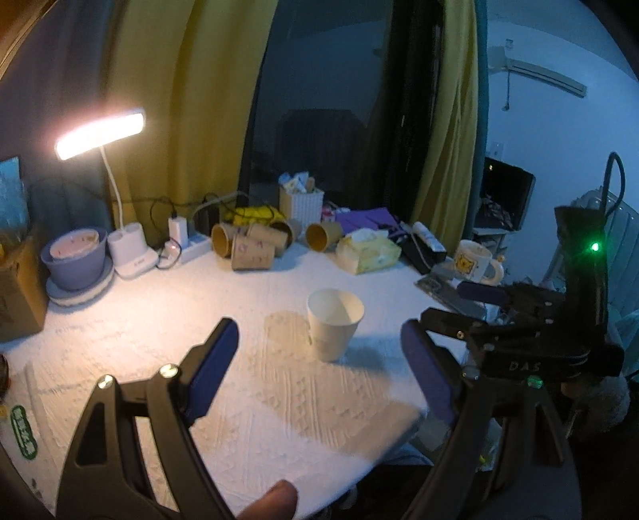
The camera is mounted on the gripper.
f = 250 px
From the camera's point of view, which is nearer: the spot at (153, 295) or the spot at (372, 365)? I'd say the spot at (372, 365).
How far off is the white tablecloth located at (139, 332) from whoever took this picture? Close to 11.2 inches.
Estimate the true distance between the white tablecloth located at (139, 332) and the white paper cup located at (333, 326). They're about 11.3 inches apart.
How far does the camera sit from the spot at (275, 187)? Somewhere near 29.8 inches.
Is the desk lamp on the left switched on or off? The desk lamp is switched on.
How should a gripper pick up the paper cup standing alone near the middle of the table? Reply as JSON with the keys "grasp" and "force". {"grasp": "close the jaws on opposite sides of the cup's wall", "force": "light, so the cup isn't crushed"}
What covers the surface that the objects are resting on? A white textured tablecloth
